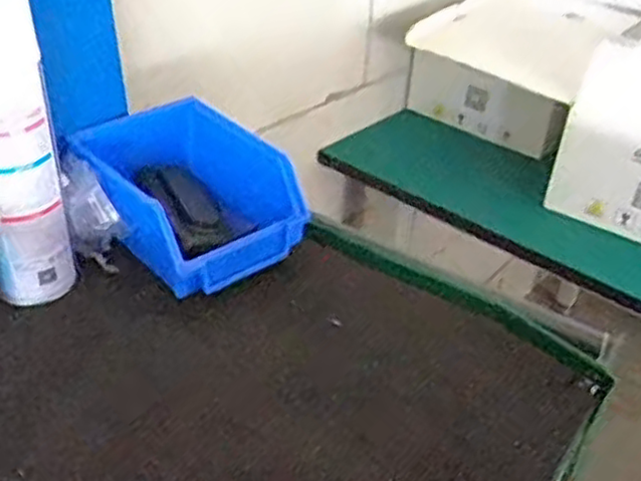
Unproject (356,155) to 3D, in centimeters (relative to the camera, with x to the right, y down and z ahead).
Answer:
(4.2, -10.0, 86.8)

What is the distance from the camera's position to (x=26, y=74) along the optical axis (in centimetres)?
40.4

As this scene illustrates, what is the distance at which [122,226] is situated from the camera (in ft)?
1.61

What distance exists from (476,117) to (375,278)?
0.54 meters

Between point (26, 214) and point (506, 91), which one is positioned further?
point (506, 91)

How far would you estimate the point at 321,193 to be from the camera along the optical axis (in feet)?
3.35

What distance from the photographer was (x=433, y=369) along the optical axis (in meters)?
0.51

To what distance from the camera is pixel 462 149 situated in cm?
85.4

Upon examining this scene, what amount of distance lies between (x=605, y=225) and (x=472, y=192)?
14.4cm

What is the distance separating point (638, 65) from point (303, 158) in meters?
0.44

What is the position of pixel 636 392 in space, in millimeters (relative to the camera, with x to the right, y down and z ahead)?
(604, 290, 1417)

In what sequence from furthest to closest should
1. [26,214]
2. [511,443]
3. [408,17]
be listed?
1. [408,17]
2. [511,443]
3. [26,214]

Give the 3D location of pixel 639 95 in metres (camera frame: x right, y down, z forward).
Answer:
(0.347, -0.157, 0.808)

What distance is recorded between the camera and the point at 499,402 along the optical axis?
1.592 feet

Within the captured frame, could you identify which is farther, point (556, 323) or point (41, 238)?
point (556, 323)

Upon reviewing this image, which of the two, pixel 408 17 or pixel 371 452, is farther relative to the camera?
pixel 408 17

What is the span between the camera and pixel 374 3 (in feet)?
3.02

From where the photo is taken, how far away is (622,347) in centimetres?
128.6

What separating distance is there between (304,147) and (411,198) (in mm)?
207

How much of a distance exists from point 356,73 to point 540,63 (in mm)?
232

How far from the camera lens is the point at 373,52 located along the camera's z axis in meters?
0.96

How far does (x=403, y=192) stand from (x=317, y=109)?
0.599ft

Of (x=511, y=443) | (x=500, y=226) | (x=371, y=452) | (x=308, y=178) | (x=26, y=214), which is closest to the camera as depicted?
(x=26, y=214)
